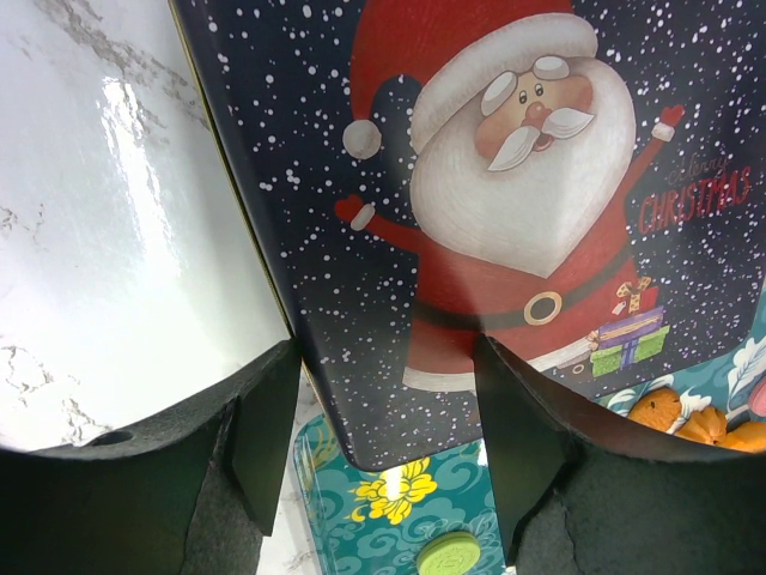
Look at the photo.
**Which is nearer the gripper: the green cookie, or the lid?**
That would be the lid.

